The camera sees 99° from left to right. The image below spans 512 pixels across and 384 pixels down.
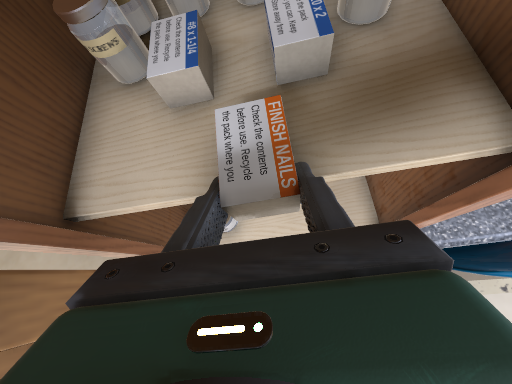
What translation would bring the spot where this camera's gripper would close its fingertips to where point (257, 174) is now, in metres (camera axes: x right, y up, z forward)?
(-0.004, 0.004, -0.033)

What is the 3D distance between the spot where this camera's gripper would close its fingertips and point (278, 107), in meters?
0.061

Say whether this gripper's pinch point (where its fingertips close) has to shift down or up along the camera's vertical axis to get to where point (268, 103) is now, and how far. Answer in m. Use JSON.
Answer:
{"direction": "up", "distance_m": 0.061}

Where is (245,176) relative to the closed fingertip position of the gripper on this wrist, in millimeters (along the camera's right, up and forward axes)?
(-12, 2, -32)

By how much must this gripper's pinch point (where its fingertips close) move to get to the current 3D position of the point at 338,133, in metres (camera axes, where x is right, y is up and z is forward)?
(0.075, 0.048, 0.025)

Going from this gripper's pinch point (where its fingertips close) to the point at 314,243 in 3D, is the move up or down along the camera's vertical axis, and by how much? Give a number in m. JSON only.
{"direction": "down", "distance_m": 0.025}

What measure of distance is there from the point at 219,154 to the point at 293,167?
0.056 meters

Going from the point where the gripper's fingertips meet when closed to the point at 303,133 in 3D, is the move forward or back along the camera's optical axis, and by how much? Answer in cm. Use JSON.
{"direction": "forward", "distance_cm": 3.2}

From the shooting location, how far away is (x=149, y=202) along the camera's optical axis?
22.1cm

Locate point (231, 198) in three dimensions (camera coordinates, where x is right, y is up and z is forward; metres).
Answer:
(-0.017, -0.004, 0.150)

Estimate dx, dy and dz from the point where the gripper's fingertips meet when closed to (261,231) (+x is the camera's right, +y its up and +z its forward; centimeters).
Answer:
(0.9, -10.7, 35.9)

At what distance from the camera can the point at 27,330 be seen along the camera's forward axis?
17.1 centimetres

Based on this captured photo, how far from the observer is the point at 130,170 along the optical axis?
238 millimetres

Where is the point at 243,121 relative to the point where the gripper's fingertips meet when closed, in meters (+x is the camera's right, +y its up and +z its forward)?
(-0.015, 0.046, -0.016)

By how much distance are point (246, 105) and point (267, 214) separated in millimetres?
89

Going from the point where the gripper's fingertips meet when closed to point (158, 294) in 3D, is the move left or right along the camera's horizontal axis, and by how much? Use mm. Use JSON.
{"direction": "left", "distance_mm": 33}

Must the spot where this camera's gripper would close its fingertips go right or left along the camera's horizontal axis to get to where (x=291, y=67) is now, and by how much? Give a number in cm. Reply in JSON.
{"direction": "right", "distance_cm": 3.1}

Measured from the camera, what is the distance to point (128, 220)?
0.330m

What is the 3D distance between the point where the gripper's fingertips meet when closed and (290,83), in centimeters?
12.8

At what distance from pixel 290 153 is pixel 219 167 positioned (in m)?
0.052
